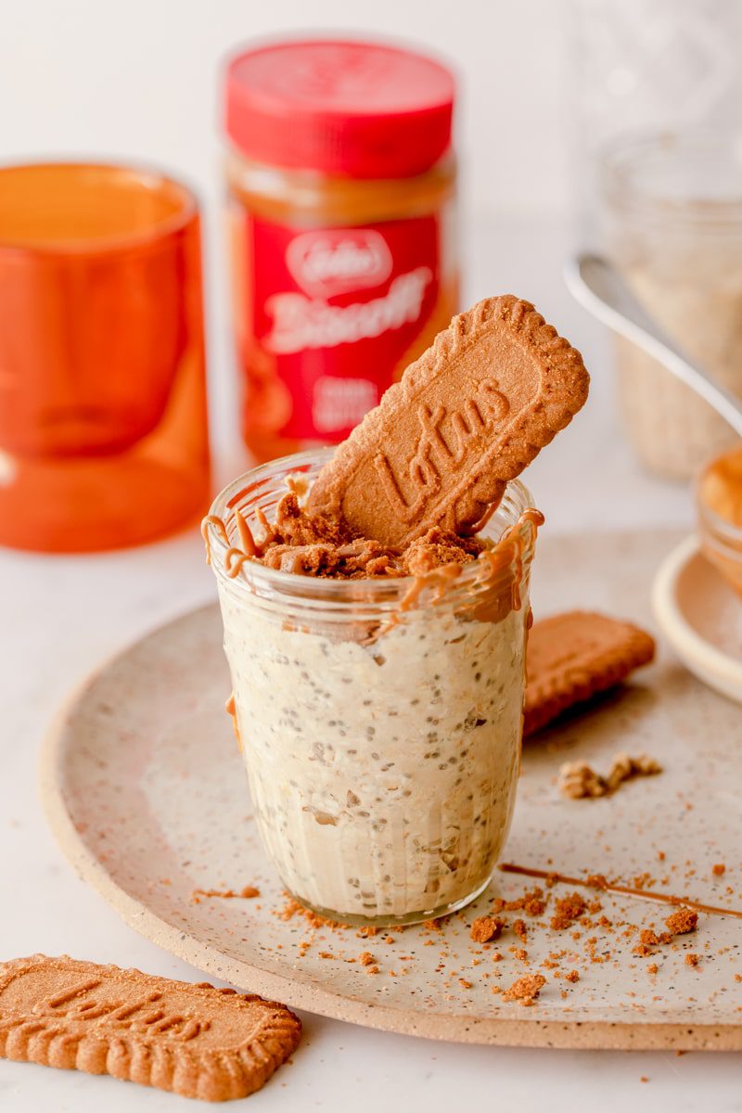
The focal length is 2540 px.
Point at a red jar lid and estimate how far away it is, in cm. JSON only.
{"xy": [340, 107], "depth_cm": 76.4}
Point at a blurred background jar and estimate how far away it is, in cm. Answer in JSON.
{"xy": [336, 232], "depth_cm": 77.2}
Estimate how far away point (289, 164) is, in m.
0.77
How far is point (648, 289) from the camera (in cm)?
78.7
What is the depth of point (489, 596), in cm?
56.6
